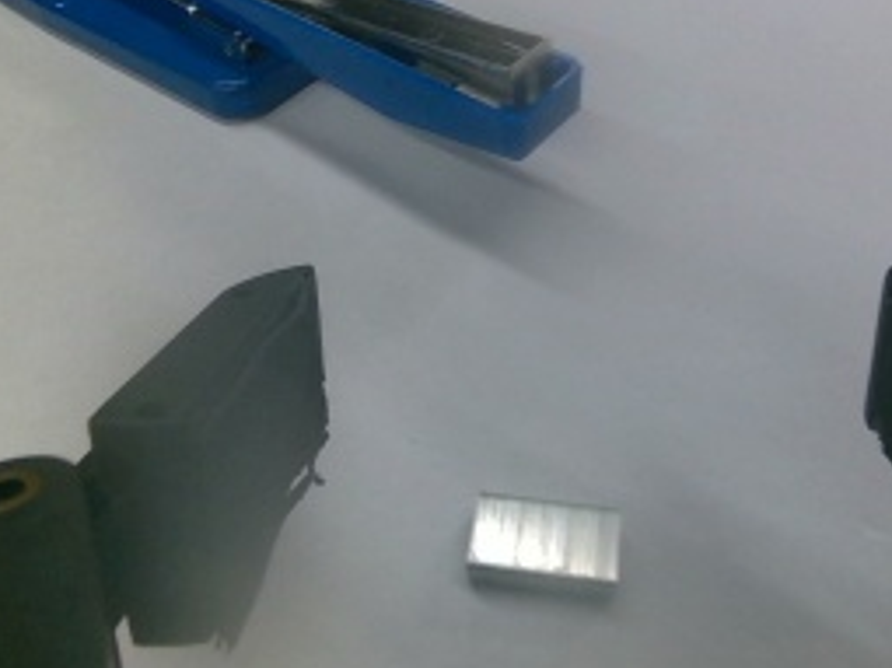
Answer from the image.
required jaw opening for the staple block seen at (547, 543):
13 mm
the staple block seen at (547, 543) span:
24 mm
